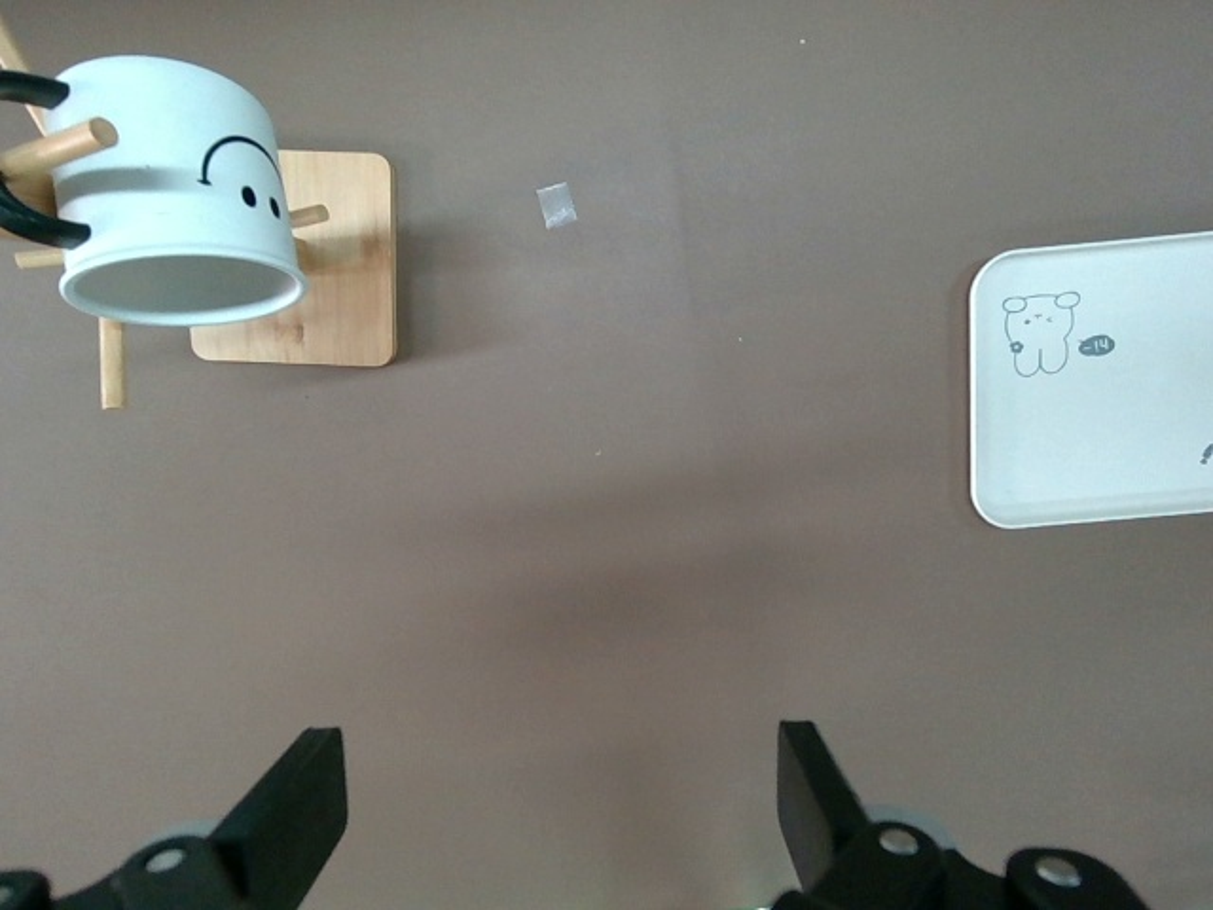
**What's the camera's distance to the cup? Roughly is fine.**
29 cm

**What's the physical length of the cup? Roughly is fine.**
12 cm

**Looking at this photo, what's the depth of the small pale scrap? Roughly is fine.**
56 cm

